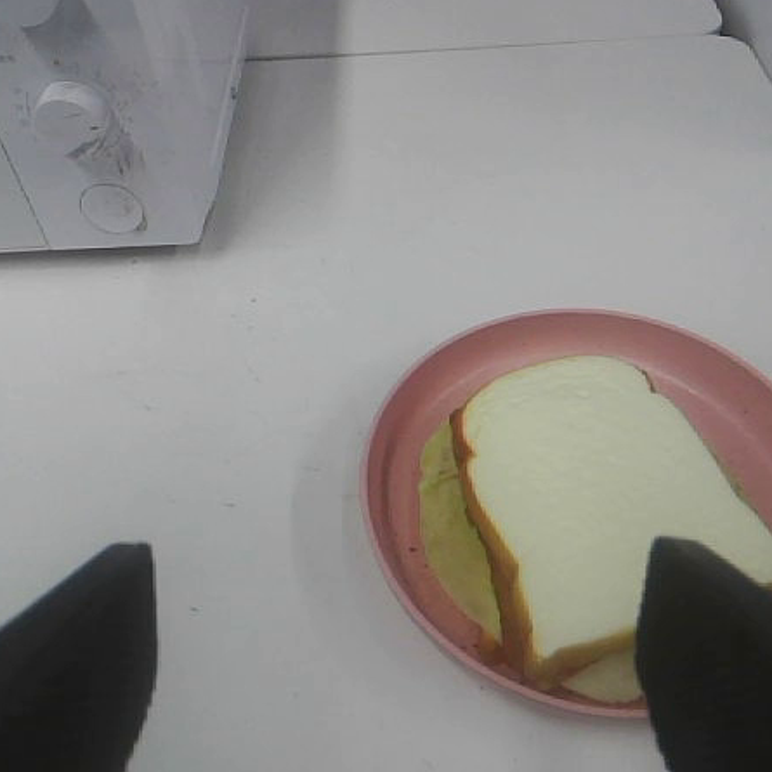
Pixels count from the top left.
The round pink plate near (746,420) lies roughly 0.345 m from the fingertips.
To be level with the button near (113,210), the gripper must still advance 0.409 m.
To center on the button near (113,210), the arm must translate left.
